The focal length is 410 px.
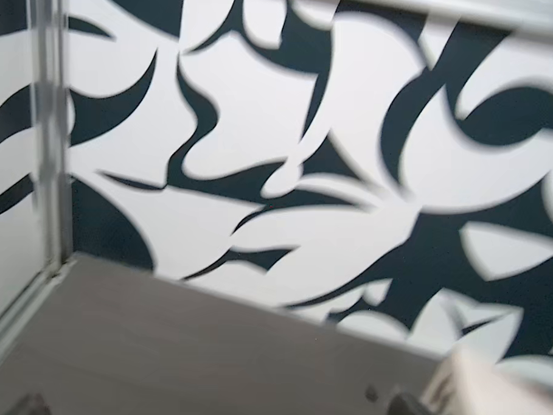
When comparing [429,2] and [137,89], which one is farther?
[137,89]

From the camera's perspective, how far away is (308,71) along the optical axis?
47.3 centimetres

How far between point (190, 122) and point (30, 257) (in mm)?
300

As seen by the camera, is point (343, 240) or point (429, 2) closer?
point (429, 2)

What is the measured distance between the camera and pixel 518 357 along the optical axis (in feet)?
2.089

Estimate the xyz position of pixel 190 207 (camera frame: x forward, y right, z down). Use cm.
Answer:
(56.1, -12.3, -0.1)

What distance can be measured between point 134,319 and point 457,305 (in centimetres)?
43.4

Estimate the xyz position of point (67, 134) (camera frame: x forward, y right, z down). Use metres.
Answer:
(0.513, -0.284, -0.094)

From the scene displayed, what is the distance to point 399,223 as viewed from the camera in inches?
22.01

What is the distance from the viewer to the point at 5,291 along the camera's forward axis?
50.4cm

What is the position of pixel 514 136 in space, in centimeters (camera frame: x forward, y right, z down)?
(50.5, 26.2, -7.6)

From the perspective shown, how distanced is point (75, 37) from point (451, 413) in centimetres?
49.7

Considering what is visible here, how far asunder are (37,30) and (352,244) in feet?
1.532

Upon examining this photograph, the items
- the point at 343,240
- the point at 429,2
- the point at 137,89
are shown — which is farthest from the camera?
the point at 343,240

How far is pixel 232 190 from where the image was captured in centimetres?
54.7

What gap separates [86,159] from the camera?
20.98 inches

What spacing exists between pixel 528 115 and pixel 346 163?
0.196 m

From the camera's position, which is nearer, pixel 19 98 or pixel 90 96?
pixel 19 98

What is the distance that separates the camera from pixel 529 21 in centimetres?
42.5

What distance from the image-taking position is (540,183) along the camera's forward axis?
52.9 centimetres

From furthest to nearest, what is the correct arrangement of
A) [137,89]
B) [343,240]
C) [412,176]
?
[343,240]
[412,176]
[137,89]

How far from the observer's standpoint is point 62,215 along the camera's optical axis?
0.557 meters

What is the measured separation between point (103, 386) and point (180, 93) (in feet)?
1.066
